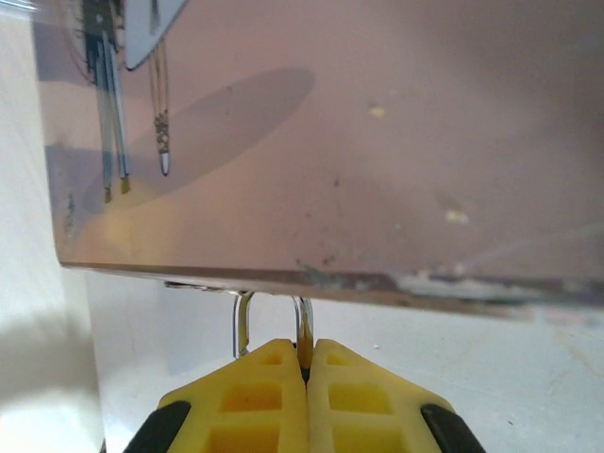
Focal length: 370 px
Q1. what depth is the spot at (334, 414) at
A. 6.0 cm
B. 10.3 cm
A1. A

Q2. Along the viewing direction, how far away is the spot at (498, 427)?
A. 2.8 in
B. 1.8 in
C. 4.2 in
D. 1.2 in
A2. C

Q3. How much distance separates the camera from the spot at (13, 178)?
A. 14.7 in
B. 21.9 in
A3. B

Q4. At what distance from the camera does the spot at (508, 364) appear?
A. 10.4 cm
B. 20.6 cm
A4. A

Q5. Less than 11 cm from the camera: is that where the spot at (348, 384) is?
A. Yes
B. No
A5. A

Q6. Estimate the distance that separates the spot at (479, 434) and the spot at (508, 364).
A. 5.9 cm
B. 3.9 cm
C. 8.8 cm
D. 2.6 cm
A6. D

